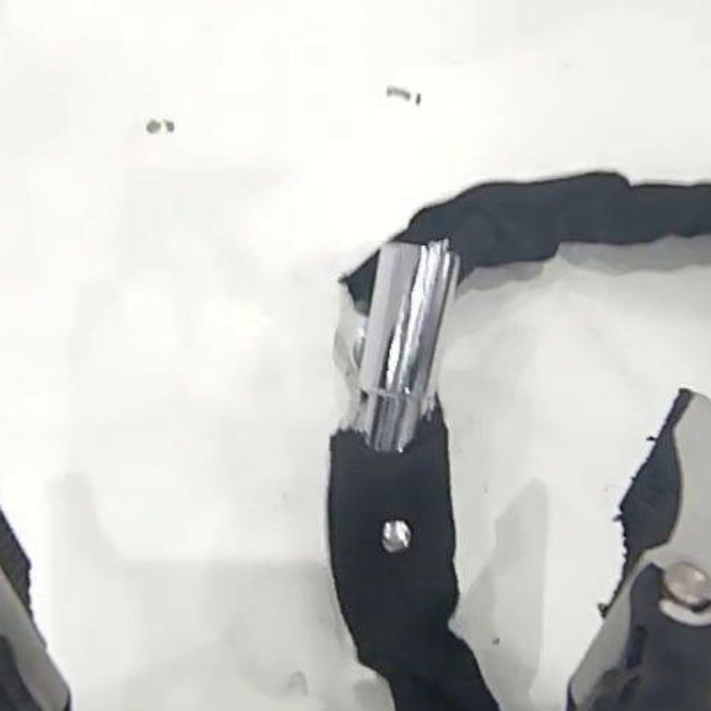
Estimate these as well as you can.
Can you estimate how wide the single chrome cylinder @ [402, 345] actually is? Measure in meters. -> 0.017
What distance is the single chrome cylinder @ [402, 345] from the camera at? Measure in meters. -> 0.155
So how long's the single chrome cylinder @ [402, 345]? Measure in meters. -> 0.046
